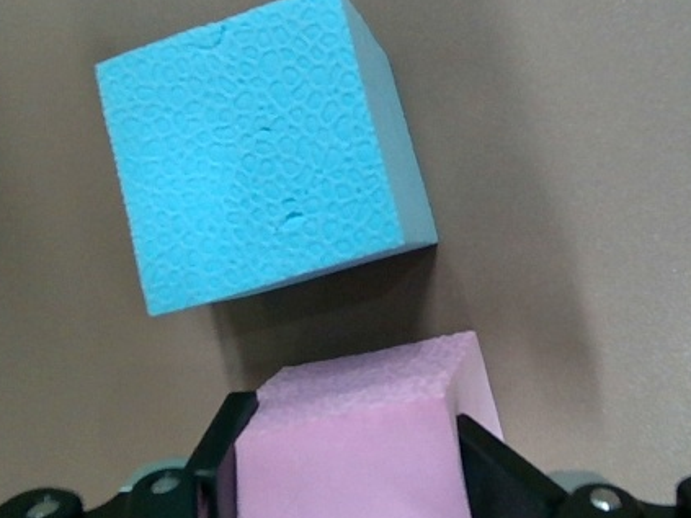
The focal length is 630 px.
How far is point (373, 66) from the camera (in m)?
0.160
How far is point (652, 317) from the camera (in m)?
0.172
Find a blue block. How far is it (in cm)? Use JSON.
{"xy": [263, 149], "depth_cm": 13.9}
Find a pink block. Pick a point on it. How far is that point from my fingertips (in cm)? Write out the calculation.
Where the fingertips would meet: pixel (356, 422), depth ≈ 16.4 cm
Pink block: pixel (355, 477), depth ≈ 13.2 cm
Forward = object depth − fingertip depth = 13.2 − 16.4 = -3.2 cm
Right of the fingertips ≈ 0.2 cm
Down from the fingertips ≈ 0.0 cm
Total distance = √(forward² + right² + down²) = √((-3.2)² + 0.2² + 0.0²) = 3.2 cm
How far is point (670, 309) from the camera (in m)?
0.171
